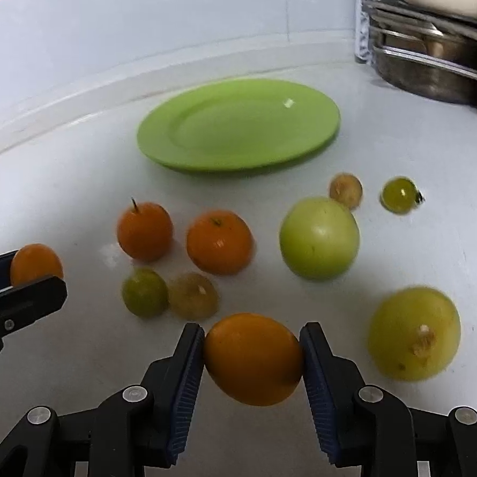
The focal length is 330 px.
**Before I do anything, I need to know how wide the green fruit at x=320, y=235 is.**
4.7cm.

